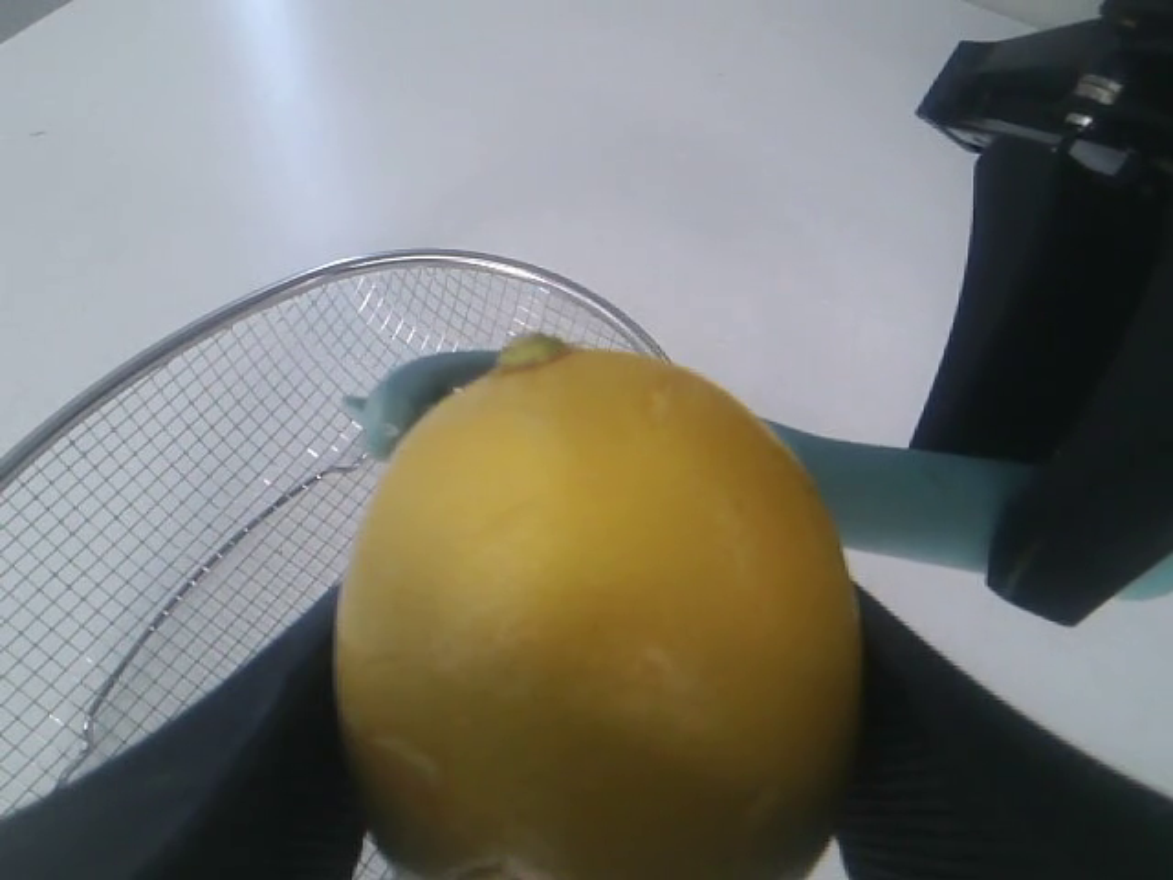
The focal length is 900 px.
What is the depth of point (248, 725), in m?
0.080
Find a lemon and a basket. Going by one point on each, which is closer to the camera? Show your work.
Lemon: at (600, 624), depth ≈ 7.5 cm
Basket: at (180, 512), depth ≈ 33.1 cm
Comparison: 7.5 < 33.1
Closer to the camera: lemon
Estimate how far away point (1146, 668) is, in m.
0.334
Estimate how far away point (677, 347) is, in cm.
41.6
